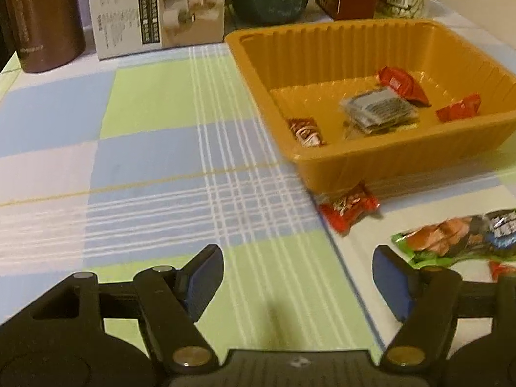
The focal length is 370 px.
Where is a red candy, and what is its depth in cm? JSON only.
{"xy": [349, 205], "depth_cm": 25.5}
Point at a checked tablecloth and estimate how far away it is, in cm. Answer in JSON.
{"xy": [114, 167], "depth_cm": 28.9}
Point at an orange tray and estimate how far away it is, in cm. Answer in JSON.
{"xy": [412, 167], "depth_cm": 29.2}
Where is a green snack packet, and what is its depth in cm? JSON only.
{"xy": [473, 238], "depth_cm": 22.7}
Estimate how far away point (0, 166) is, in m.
0.274
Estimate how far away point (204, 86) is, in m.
0.394
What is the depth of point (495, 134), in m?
0.300
